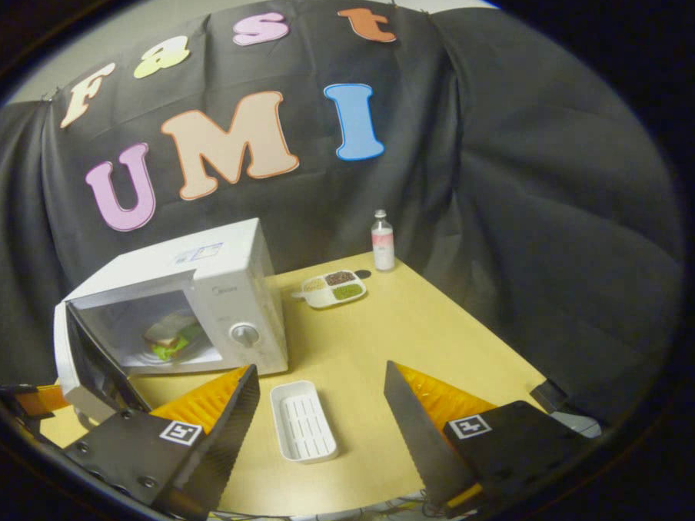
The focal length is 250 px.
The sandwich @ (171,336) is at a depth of 14.7 inches.
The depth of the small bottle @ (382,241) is 25.2 inches.
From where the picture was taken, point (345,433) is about 10.4 inches away.
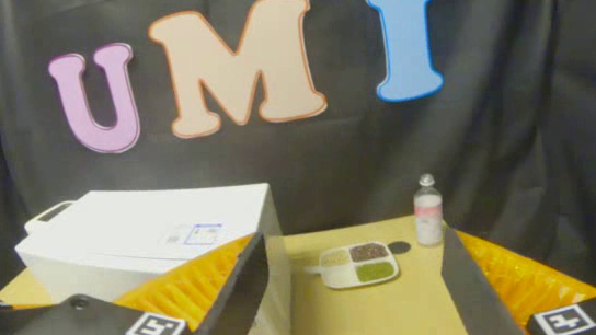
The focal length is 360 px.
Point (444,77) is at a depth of 27.2 inches.
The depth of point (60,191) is 31.9 inches.
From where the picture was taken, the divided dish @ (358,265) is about 27.5 inches away.
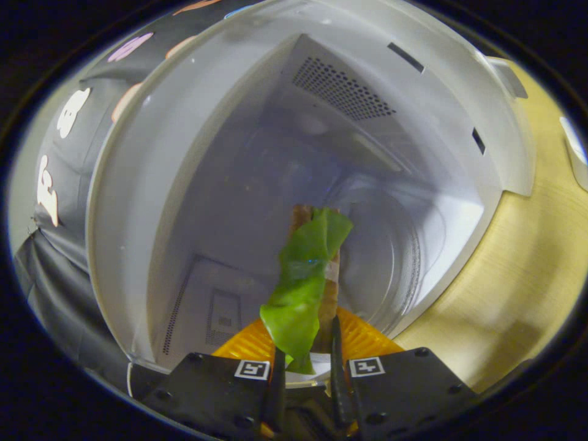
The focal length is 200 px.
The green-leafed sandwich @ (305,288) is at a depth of 3.8 inches.
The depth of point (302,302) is 3.5 inches.
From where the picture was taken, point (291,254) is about 4.5 inches away.
